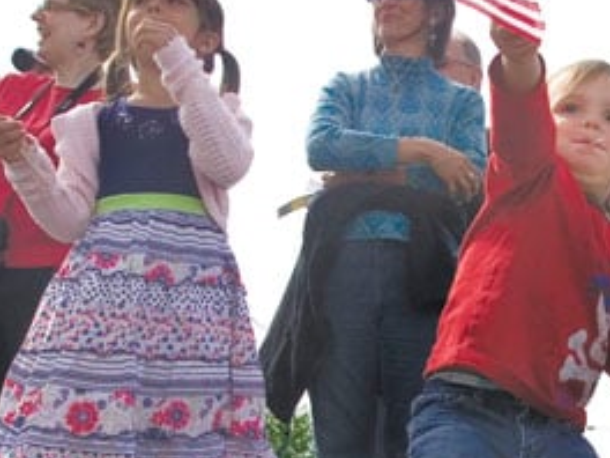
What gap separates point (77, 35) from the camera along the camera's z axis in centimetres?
465

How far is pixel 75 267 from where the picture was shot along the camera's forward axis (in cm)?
361

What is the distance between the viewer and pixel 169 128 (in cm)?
371

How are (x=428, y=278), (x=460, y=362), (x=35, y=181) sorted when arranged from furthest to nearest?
(x=428, y=278) > (x=35, y=181) > (x=460, y=362)

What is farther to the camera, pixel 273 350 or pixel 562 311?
pixel 273 350

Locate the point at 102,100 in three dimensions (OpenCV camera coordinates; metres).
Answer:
(-0.51, -0.33, 4.03)

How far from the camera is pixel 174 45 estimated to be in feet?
11.4

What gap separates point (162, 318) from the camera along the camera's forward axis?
11.6 ft

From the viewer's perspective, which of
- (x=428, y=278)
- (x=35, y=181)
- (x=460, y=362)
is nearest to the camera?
(x=460, y=362)

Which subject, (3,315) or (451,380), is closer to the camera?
(451,380)

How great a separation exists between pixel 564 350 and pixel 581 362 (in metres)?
0.06

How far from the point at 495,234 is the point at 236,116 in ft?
2.86

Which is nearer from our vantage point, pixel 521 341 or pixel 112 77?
pixel 521 341

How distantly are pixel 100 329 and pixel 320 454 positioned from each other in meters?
1.39

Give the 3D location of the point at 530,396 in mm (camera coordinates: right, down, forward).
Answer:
(441, 329, 2962)

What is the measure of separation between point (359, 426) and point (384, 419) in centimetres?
26

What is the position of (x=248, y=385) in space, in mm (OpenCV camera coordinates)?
(-131, 363, 3569)

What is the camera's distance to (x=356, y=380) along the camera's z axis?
4486 millimetres

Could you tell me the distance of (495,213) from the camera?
3.17 m

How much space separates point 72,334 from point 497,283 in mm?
1022

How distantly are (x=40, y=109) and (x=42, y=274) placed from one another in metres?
0.48

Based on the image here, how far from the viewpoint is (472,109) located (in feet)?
15.4

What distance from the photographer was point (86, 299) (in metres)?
3.52
